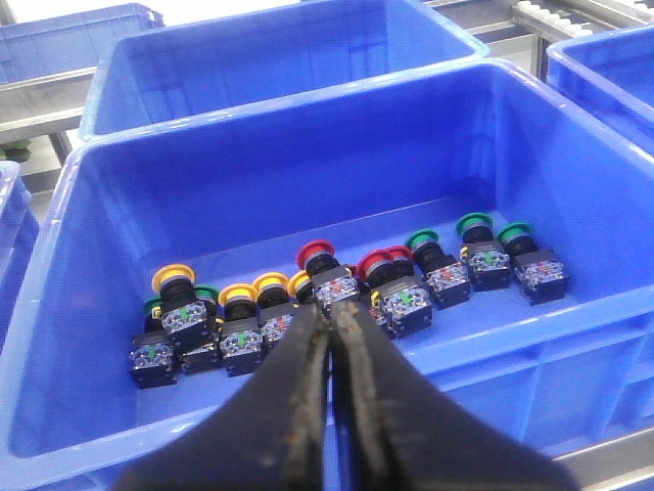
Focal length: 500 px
Depth to the blue bin located at (61, 339), please. [cm]
about 32.4 cm

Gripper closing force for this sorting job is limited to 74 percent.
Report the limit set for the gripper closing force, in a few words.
74 percent

I need to know if the spot at pixel (213, 87) is closer than 110 cm to the camera.
yes

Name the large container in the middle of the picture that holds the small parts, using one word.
bin

what is distance of the spot at pixel (393, 126) to the camera
[cm]
about 51.8 cm

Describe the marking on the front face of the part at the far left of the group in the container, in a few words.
A small green mark

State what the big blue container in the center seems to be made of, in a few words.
Molded plastic

